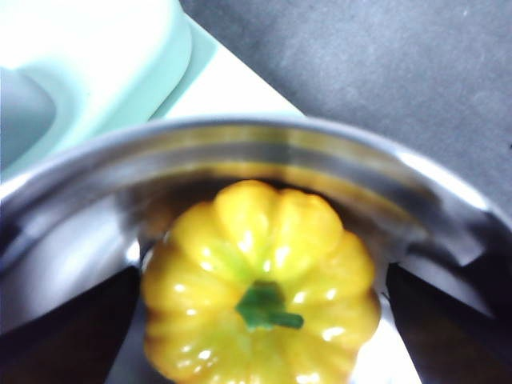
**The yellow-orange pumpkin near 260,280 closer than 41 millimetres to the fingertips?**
Yes.

